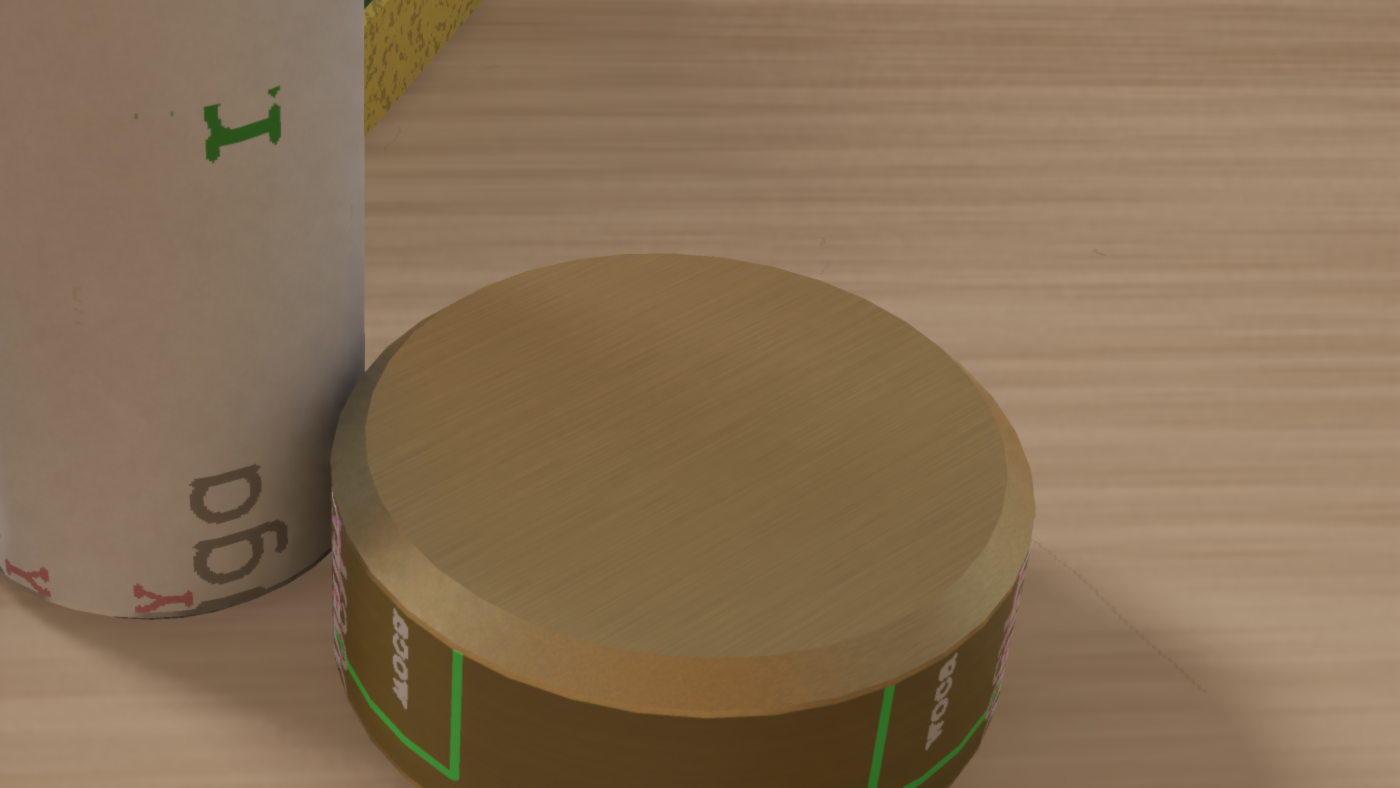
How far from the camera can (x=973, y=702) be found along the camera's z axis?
29.1 centimetres

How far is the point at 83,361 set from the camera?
285 mm

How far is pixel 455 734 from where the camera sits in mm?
280

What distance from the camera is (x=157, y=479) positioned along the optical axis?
0.973ft

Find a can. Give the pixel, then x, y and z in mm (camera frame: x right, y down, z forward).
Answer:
(674,537), at (-3, 16, 283)

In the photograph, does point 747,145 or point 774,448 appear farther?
point 747,145

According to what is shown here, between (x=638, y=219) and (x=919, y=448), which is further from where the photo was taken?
(x=638, y=219)

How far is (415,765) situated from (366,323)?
98 millimetres

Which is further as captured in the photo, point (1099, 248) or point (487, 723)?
point (1099, 248)

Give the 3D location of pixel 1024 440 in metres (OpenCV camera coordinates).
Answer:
(0.047, 0.007, 0.359)

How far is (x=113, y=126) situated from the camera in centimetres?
26.6

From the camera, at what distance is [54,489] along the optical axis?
298 millimetres

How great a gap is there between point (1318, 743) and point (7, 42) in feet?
0.590

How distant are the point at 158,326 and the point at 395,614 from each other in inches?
1.69

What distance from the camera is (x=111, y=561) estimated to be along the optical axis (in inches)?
11.96

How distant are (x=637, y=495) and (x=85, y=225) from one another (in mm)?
69

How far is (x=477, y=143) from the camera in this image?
0.411 m

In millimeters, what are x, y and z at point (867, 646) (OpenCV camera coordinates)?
(18, 28, 272)
